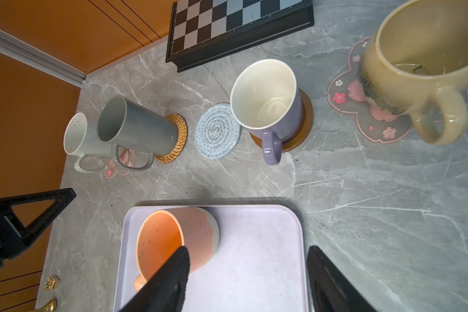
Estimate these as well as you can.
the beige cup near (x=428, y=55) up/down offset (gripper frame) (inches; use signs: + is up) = +3.5
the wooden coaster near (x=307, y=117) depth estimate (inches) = 10.8
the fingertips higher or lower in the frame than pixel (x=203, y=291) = higher
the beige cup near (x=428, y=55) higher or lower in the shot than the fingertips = higher
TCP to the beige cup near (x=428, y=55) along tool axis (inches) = 7.0
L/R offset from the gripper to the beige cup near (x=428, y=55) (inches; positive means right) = +8.7
